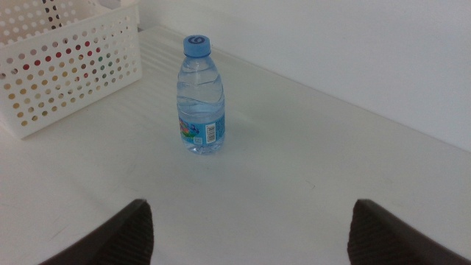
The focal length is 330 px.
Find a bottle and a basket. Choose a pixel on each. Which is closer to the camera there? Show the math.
Bottle: at (200, 91), depth ≈ 41.1 cm
Basket: at (71, 54), depth ≈ 49.6 cm
Compare the depths: 41.1 < 49.6
Closer to the camera: bottle
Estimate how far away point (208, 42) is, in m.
0.39
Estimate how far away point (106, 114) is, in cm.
55.8
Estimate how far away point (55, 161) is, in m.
0.47
